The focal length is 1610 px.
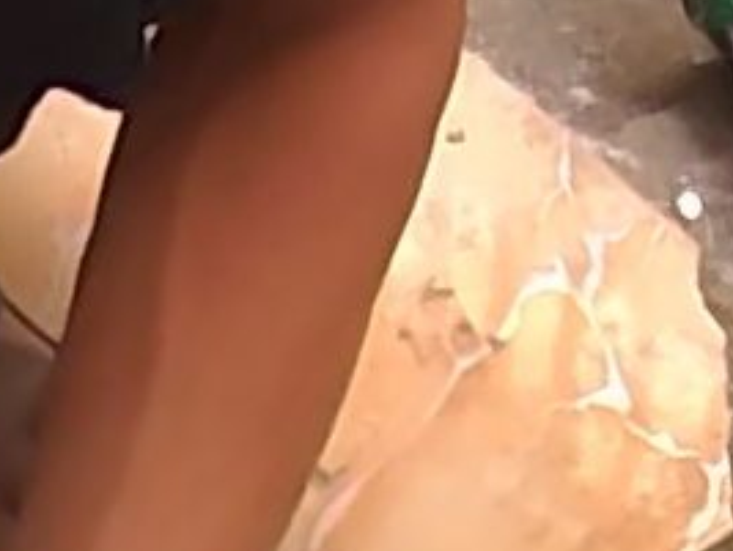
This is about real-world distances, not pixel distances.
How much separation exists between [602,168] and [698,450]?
139 mm

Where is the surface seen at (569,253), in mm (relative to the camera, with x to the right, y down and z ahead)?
(72, -8, 568)

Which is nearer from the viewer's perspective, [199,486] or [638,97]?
[199,486]

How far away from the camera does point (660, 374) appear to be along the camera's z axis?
528mm

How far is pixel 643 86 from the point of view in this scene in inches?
26.16

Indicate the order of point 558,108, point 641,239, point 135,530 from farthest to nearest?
point 558,108, point 641,239, point 135,530

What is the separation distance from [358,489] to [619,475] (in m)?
0.081

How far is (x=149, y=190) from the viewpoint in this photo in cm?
40.3

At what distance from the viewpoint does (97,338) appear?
0.398 metres

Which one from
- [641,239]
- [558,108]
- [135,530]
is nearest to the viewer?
[135,530]

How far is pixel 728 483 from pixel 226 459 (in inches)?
7.16

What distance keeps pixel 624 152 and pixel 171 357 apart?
0.914 ft

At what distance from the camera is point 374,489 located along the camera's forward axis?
50.0 cm

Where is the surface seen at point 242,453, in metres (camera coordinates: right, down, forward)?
(-0.029, 0.042, 0.389)

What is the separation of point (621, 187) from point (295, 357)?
0.237 m

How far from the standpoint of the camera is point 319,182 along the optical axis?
0.392 m

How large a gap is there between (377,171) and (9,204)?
22.0 centimetres

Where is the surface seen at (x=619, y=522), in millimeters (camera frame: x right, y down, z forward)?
(77, 75, 488)

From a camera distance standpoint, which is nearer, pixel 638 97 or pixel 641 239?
pixel 641 239

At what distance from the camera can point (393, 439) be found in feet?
1.688

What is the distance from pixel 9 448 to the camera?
46.4 centimetres

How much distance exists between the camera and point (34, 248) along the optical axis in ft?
1.882
